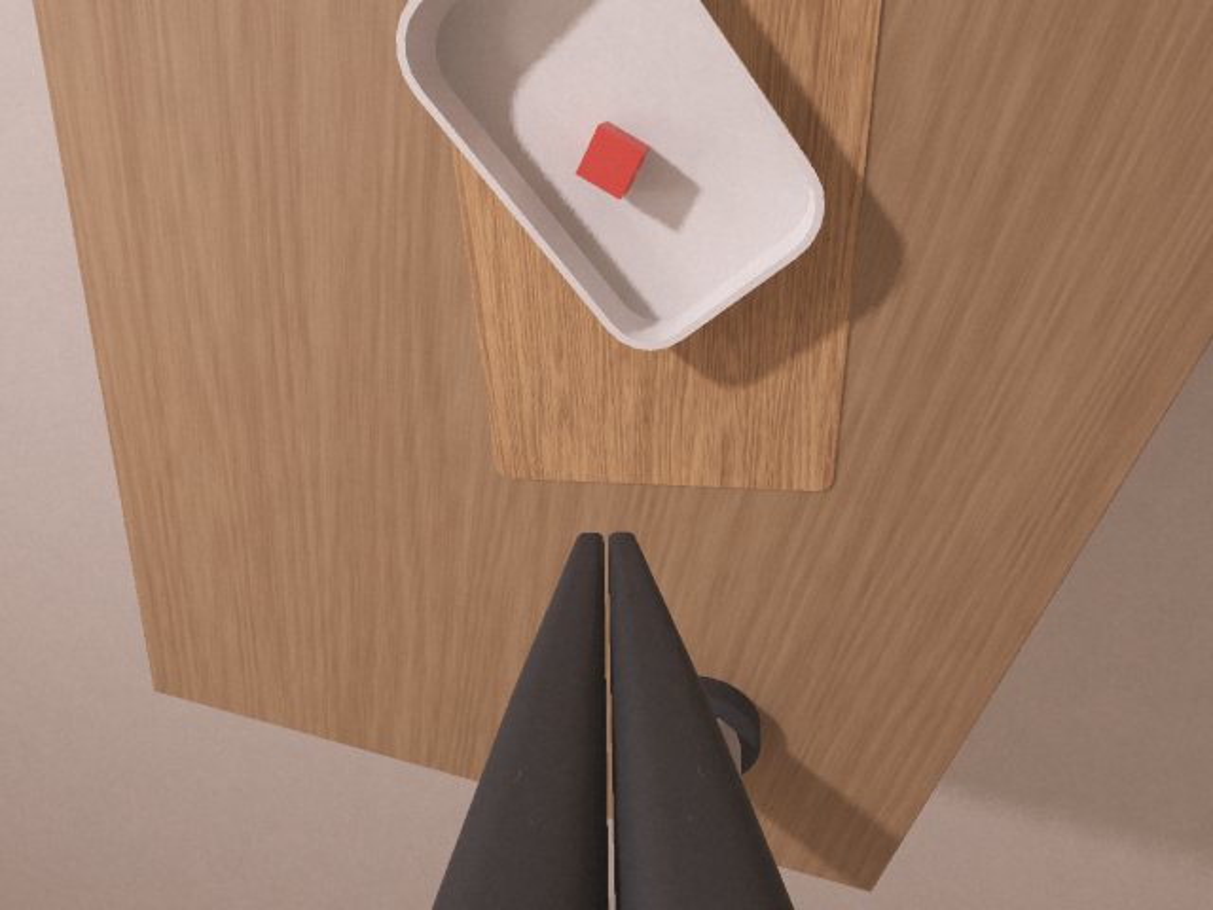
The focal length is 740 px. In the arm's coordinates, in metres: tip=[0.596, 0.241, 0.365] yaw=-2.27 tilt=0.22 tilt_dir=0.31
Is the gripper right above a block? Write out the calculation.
Block: at (613, 160)
Going straight down, the gripper lands at: (701, 242)
Error right in the image ≈ -0.041 m
Error up in the image ≈ 0.043 m
Image right, in the arm's axes = (cos(yaw), sin(yaw)) = (cos(-2.27), sin(-2.27)) = (-0.644, -0.765)
Image up, in the arm's axes = (-sin(yaw), cos(yaw)) = (0.765, -0.644)
Move = error right · image right + error up · image up = -0.041 · (-0.644, -0.765) + 0.043 · (0.765, -0.644) = (0.059, 0.004) m
New position = tip + move = (0.596, 0.241) + (0.059, 0.004) = (0.655, 0.245) m
Distance to move = √(0.059² + 0.004²) = 0.059 m
Lined up (within 0.02 m)? 0.059 ≥ 0.02, so no
